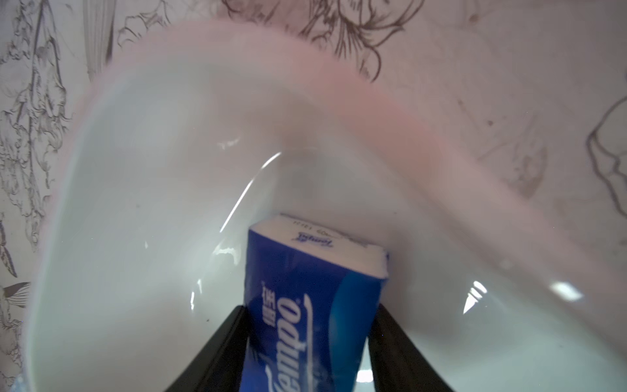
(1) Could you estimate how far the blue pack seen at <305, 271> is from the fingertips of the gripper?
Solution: The blue pack seen at <305, 271> is 32 millimeters away.
